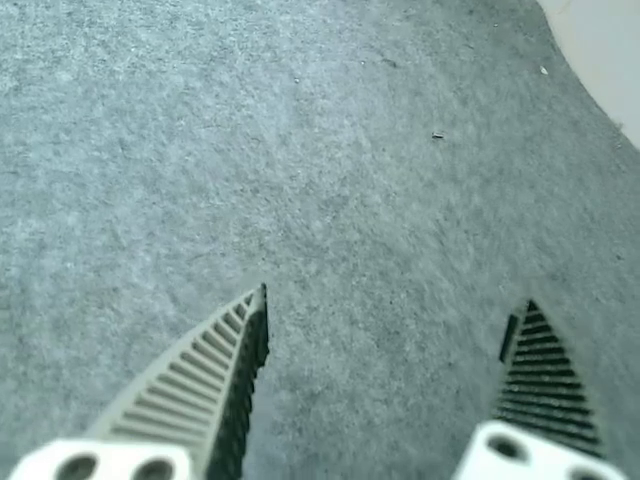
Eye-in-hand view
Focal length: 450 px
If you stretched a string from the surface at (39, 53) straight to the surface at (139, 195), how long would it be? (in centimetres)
roughly 9.8 cm
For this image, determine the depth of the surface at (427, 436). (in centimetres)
roughly 22.0 cm
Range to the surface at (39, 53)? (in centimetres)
roughly 24.1 cm
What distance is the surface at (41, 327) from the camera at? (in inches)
roughly 7.4 in
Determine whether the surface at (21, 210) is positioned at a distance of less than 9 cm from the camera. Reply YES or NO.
NO
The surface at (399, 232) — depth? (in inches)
roughly 10.4 in
